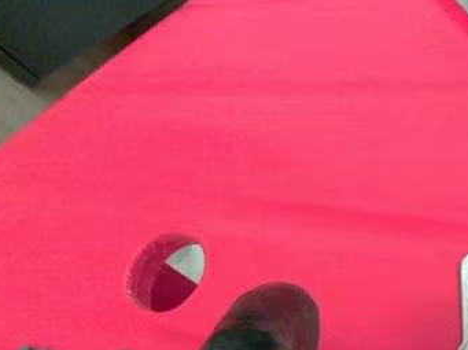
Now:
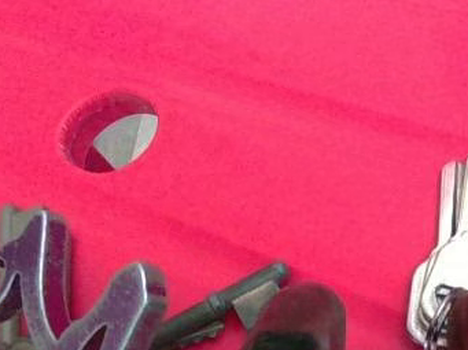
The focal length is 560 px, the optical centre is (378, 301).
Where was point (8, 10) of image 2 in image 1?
[71, 179]
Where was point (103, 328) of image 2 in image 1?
out of view
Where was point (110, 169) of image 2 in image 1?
[176, 307]
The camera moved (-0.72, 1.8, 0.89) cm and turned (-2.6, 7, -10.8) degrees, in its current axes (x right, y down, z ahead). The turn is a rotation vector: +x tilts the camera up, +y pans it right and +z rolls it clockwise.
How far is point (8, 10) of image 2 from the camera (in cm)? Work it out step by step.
Match in image 1: (71, 179)
Lens distortion: small
Without the rotation = (71, 179) rotated by (2.6, -7, 10.8) degrees = (5, 74)
Shift in y = 74 - 10 = 64 px
Pixels from centre = 74 - 301 = -227 px
Depth = (focal length × move down - pixels from centre × move ahead) / shift = (560 × 1.8 - (-227) × 0.89) / 64 = (1008 - (-202.03)) / 64 = 1210.03 / 64 = 18.9 cm
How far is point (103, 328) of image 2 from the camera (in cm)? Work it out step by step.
Match in image 1: out of view, so can't triangulate
Estimated depth ≈ 10.2 cm
